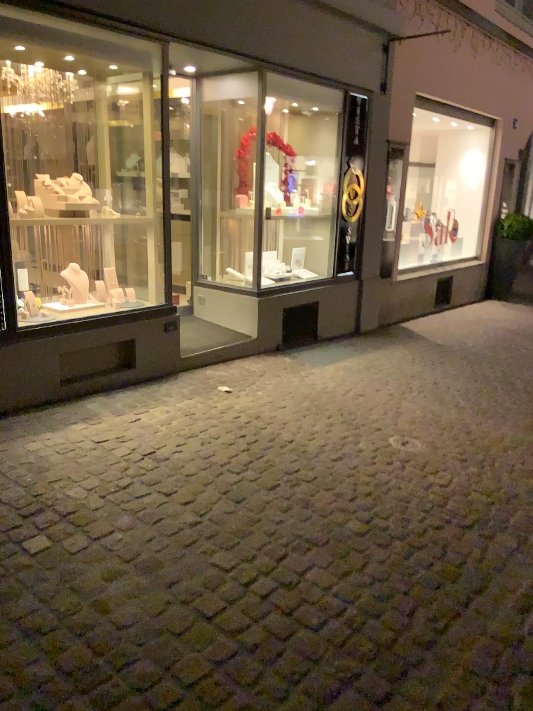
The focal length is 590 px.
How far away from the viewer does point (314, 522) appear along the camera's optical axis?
263 centimetres

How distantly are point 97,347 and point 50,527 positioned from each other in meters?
1.86

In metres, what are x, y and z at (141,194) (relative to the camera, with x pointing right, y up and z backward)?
(-0.91, 1.13, -4.35)

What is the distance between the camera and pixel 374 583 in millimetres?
2242

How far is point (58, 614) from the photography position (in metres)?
1.91

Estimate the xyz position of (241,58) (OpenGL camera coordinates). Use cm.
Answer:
(-18, 224, -456)

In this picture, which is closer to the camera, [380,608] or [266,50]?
[380,608]

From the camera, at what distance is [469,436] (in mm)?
3879

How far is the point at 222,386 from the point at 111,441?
4.02 ft

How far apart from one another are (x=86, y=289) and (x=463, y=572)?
3147 mm

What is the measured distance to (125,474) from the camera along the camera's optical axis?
287 cm

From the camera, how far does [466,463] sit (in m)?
3.44

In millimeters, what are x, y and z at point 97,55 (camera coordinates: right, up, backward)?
(-1065, 1848, -3725)

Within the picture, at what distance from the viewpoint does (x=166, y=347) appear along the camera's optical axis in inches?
176

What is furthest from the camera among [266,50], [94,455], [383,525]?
[266,50]

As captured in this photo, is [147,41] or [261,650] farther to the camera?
[147,41]

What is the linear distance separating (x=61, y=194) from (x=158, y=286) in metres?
0.92

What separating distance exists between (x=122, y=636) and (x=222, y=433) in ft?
5.66

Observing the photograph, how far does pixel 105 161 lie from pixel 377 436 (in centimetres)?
283

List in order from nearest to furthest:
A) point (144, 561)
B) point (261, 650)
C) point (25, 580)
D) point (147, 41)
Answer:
point (261, 650) → point (25, 580) → point (144, 561) → point (147, 41)

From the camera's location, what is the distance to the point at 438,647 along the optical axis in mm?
1949

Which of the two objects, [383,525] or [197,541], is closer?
[197,541]

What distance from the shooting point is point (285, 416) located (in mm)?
3869
